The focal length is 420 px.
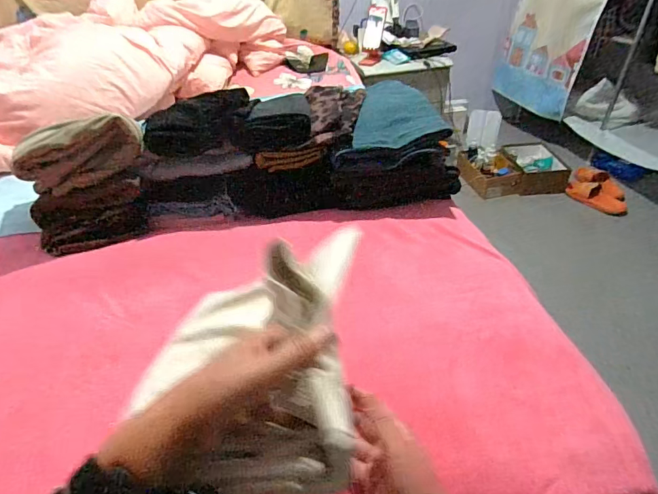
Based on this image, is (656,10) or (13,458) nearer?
(13,458)

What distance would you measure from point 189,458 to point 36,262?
72.5 cm

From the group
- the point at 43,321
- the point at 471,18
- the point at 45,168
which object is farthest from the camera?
the point at 471,18

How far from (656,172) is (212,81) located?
1832 millimetres

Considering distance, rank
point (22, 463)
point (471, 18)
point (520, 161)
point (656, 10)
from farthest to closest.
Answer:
point (471, 18) > point (520, 161) > point (656, 10) > point (22, 463)

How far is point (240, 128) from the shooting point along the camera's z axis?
2.784 ft

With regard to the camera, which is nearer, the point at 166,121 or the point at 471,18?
the point at 166,121

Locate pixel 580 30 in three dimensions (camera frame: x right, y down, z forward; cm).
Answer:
(110.8, -95.4, 184.3)

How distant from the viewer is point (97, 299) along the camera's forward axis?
716 mm

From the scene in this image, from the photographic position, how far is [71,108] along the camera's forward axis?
1.189 meters

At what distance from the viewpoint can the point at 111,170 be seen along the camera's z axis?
2.711ft

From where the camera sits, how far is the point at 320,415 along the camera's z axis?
290mm

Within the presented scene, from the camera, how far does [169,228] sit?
2.934 ft

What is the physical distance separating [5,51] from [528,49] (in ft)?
7.296

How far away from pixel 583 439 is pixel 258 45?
64.92 inches

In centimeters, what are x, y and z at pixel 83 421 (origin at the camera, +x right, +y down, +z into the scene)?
(-32.1, 22.9, 54.4)

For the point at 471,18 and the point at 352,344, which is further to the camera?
the point at 471,18

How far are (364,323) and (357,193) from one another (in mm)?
331

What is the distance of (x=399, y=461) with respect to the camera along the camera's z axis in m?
0.387

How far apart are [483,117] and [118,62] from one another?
1.580m

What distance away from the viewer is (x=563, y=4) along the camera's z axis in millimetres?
1898

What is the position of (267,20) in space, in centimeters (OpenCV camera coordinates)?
(-23.9, -87.8, 162.1)

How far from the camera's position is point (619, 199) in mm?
1708
